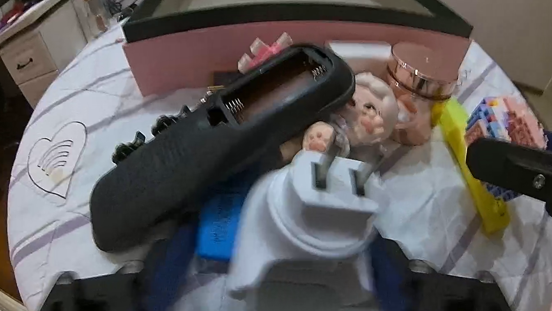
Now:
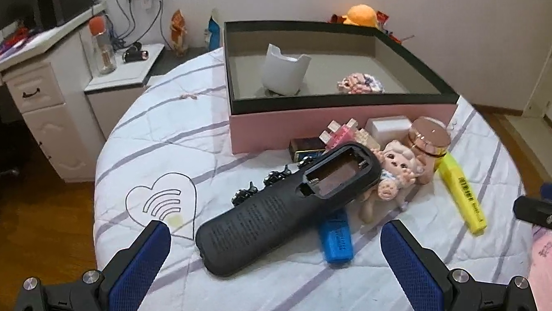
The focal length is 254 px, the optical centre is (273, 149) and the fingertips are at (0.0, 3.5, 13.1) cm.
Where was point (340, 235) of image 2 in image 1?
[223, 220]
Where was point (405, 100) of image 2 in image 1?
[385, 18]
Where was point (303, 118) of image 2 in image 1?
[228, 40]
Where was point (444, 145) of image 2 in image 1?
[442, 80]
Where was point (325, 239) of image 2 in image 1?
[202, 224]
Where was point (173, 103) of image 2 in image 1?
[106, 48]
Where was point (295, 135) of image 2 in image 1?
[217, 67]
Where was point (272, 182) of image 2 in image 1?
[163, 128]
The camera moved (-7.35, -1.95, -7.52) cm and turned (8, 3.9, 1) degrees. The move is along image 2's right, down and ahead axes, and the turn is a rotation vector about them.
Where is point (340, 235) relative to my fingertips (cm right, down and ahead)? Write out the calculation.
In image 1: (223, 220)
Lens distortion: small
Corrected for the turn = (223, 220) rotated by (-8, -3.9, -1) degrees = (203, 263)
Disparity in x = 203 - 340 = -137 px
Pixels from centre = 203 - 273 = -70 px
Depth = (focal length * move right - pixels from centre * move ahead) / disparity = (254 * (-7.35) - (-70) * (-7.52)) / (-137) = (-1866.9 - 526.4) / (-137) = -2393.3 / (-137) = 17.5 cm
Right of the camera: about 5.0 cm
Down from the camera: about 6.4 cm
Offset = (right, down, depth) - fingertips = (5.0, 6.4, 17.5) - (0.0, 3.5, 13.1) = (5.0, 2.9, 4.4) cm
Is that point where the fingertips would close? no
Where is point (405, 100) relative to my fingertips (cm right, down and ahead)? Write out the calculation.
In image 1: (385, 18)
Lens distortion: too large to triangulate
Estimated depth: about 24.1 cm
Right of the camera: about 14.2 cm
Down from the camera: about -5.2 cm
Offset = (right, down, depth) - fingertips = (14.2, -5.2, 24.1) - (0.0, 3.5, 13.1) = (14.2, -8.7, 11.0) cm
Is that point where the fingertips would close? no
